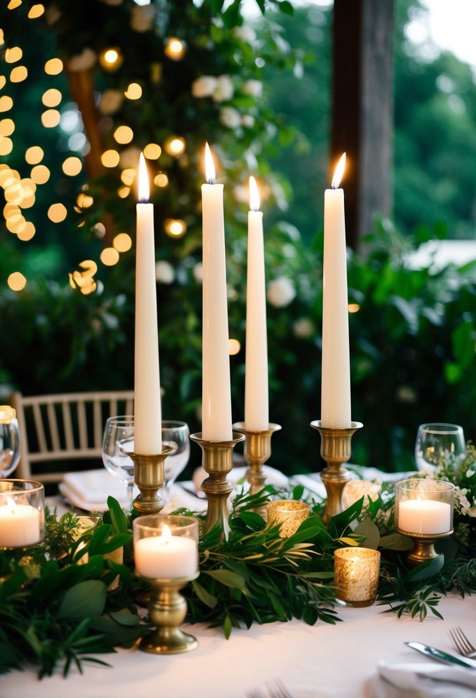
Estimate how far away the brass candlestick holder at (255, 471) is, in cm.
112.5
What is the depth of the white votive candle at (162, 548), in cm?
78.3
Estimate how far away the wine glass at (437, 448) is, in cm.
141.8
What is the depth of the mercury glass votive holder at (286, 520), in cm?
101.5
